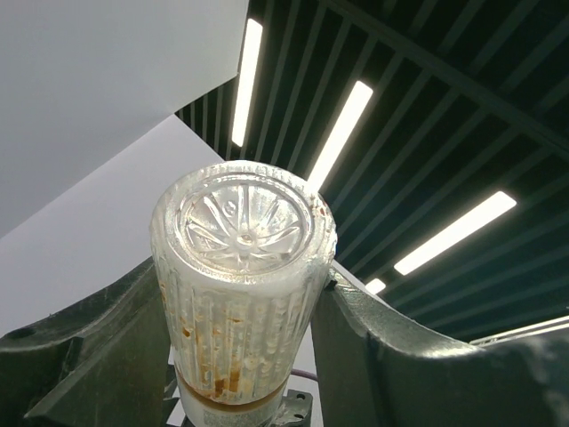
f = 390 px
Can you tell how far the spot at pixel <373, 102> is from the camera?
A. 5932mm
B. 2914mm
B
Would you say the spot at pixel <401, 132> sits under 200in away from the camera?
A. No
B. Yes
B
